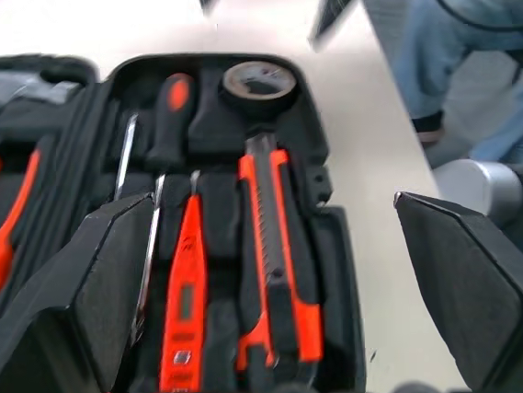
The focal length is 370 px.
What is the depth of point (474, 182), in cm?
38.1
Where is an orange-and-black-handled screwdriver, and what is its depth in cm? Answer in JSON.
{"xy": [180, 370], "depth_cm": 14.8}
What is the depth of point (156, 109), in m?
0.244
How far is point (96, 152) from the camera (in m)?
0.219
